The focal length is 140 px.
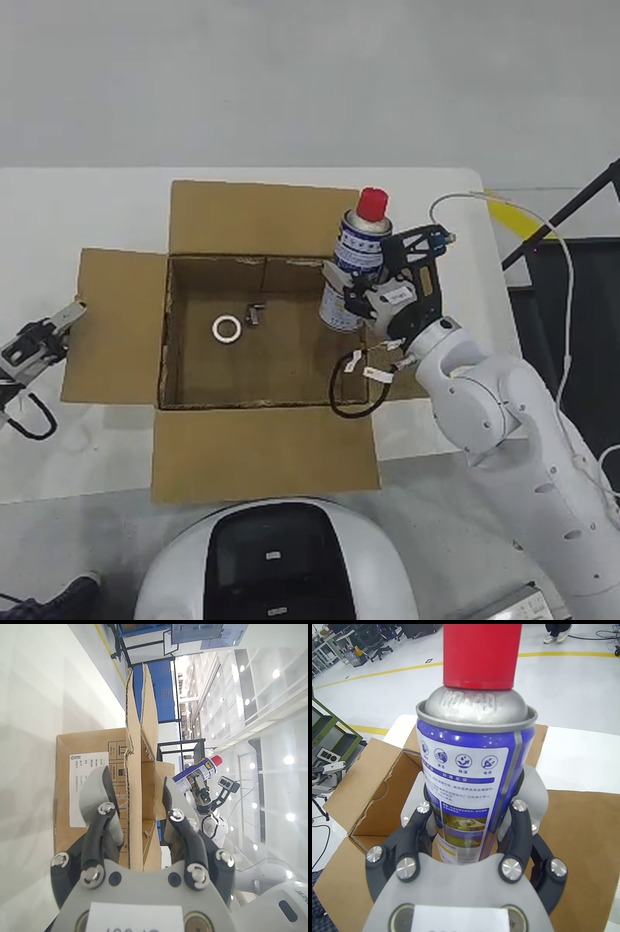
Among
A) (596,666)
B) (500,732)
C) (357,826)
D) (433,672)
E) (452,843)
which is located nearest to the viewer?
(500,732)

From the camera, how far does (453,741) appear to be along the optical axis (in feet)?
0.186

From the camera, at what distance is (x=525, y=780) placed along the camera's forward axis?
0.093m

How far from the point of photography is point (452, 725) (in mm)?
55

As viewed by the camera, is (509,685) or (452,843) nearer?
(509,685)

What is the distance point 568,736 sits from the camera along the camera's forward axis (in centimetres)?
40.5

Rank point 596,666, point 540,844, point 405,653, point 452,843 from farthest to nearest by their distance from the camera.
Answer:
point 405,653 → point 596,666 → point 452,843 → point 540,844

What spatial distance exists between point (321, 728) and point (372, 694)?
56.19 inches

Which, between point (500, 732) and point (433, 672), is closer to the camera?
point (500, 732)

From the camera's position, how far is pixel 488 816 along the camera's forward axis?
0.277ft

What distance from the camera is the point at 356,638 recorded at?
281.5 centimetres

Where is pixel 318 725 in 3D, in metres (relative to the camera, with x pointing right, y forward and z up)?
(-1.551, 1.321, 0.546)

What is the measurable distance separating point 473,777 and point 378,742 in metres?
0.402

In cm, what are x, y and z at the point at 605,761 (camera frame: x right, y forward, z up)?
(37.2, 35.0, 4.3)

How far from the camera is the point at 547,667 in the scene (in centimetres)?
139.7

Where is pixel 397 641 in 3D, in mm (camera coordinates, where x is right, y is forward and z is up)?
(-1830, 3316, 3662)

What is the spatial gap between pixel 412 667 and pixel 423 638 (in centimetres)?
126.3

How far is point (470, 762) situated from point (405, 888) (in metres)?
0.055

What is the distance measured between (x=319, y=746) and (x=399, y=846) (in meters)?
0.496

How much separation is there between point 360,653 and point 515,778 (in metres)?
5.133

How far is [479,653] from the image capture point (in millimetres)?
50

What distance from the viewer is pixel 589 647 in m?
1.359

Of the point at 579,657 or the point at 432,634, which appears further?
the point at 432,634
